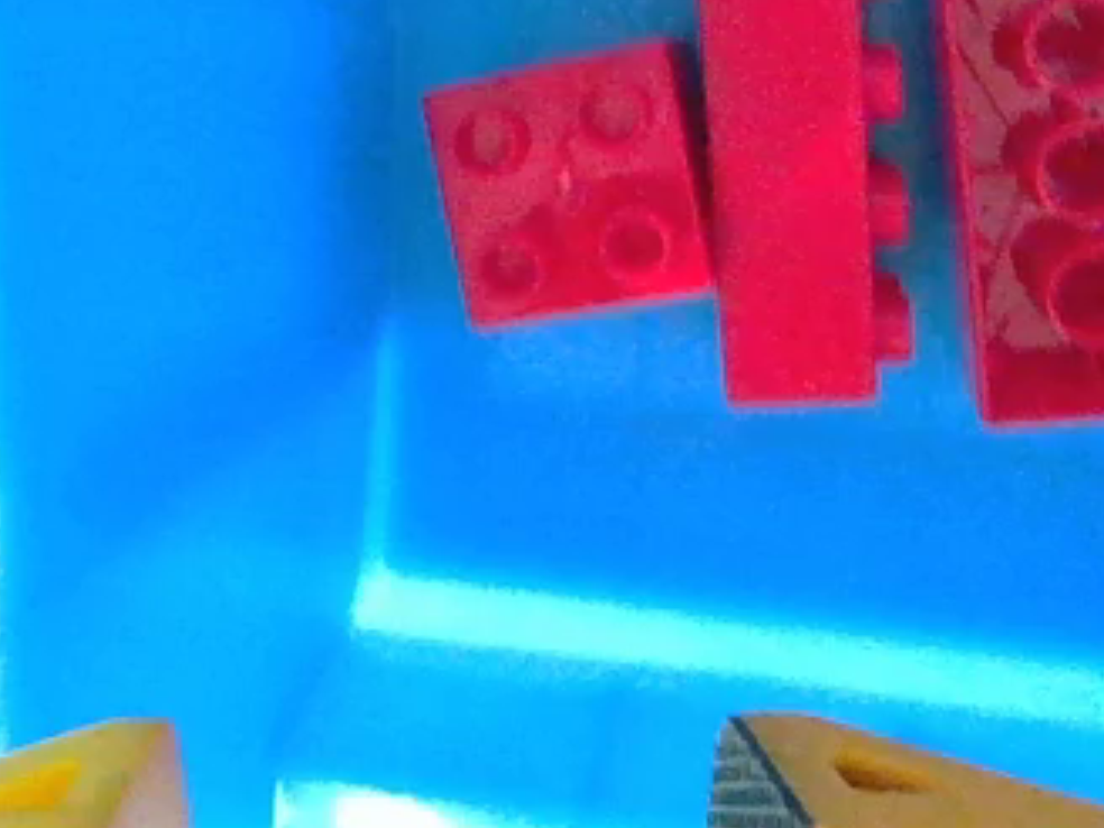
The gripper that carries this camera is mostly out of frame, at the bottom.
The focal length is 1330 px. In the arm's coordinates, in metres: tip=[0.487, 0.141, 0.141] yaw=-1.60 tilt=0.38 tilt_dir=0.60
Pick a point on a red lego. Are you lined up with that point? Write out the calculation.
Red lego: at (1075, 18)
Spot straight below the gripper: (621, 400)
Gap right in the image ≈ 0.059 m
Gap up in the image ≈ 0.057 m
Image right, in the arm's axes = (cos(yaw), sin(yaw)) = (cos(-1.60), sin(-1.60)) = (-0.029, -1.000)
Image up, in the arm's axes = (-sin(yaw), cos(yaw)) = (1.000, -0.029)
Move = gap right × image right + gap up × image up = 0.059 × (-0.029, -1.000) + 0.057 × (1.000, -0.029) = (0.055, -0.061) m
Target = tip + move = (0.487, 0.141) + (0.055, -0.061) = (0.542, 0.080) m
Length of the move = √(0.055² + (-0.061)²) = 0.082 m
Lined up (within 0.02 m)? 0.082 ≥ 0.02, so no
